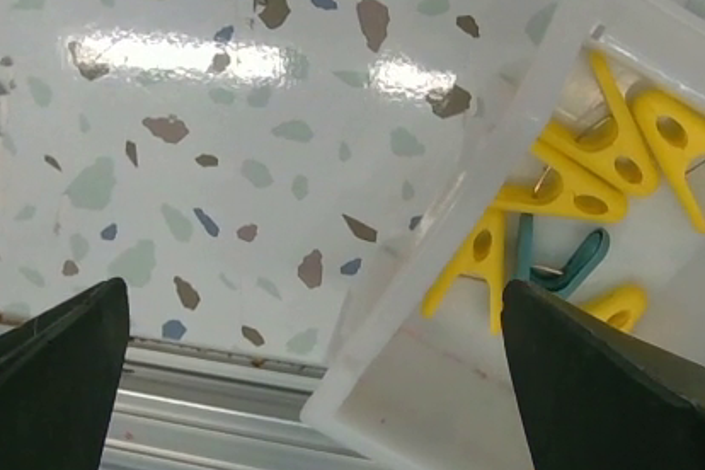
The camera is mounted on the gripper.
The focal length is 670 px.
Q: If I'm looking through this camera, how far away is the teal clip at 591,249? A rough figure will do.
A: 27 centimeters
Q: Figure out the distance from the fingertips to the yellow clip at 678,133. A rough figure will do.
A: 16 centimeters
Q: Would the gripper have to move left or right to meet the teal clip at 591,249?
A: Right
